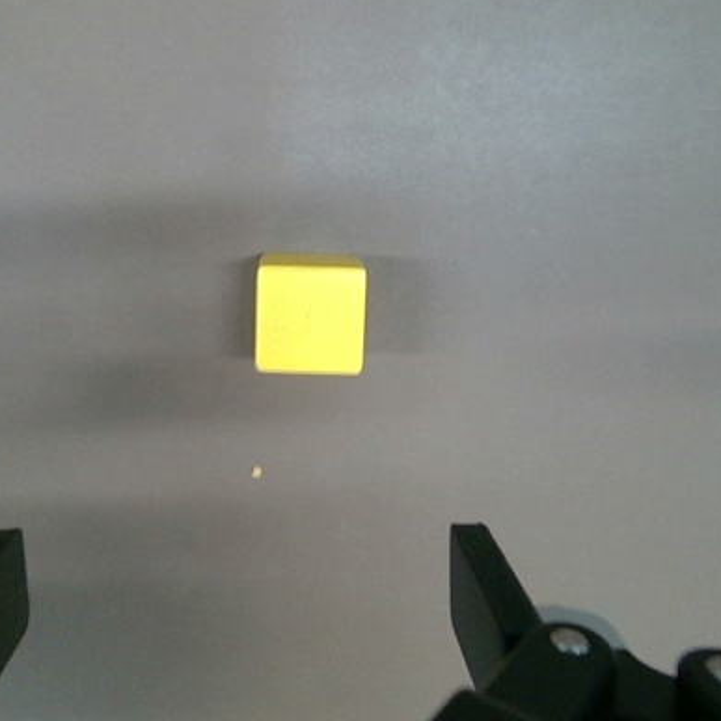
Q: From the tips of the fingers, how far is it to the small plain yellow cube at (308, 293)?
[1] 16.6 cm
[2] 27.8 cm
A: 1
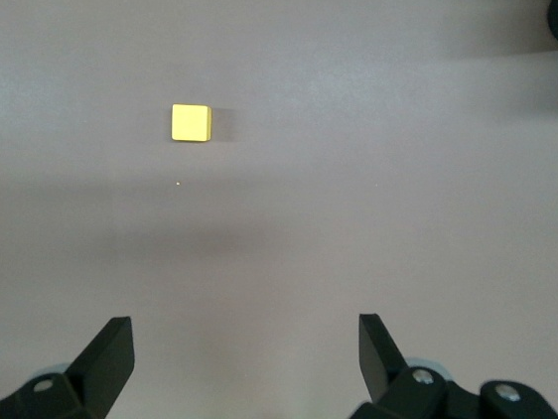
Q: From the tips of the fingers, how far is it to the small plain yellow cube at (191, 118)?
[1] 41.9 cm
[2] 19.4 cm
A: 1
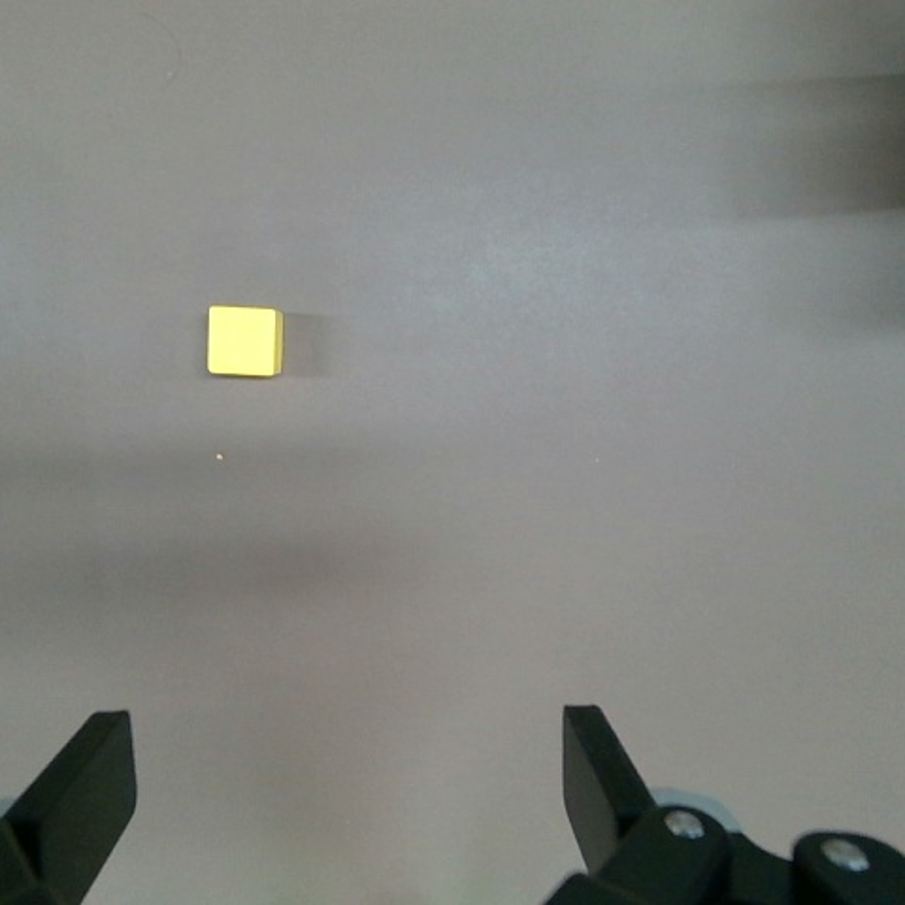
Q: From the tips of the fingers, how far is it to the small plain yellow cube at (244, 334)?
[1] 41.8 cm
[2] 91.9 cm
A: 1
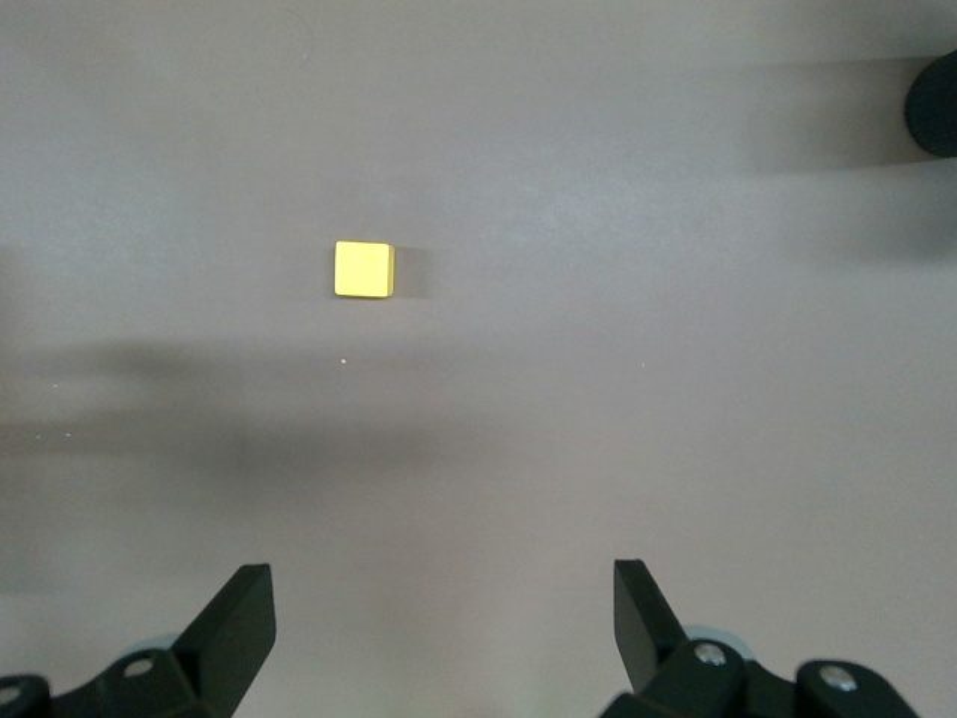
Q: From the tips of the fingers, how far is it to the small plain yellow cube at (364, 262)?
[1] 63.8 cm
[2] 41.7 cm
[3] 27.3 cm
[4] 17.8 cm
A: 2
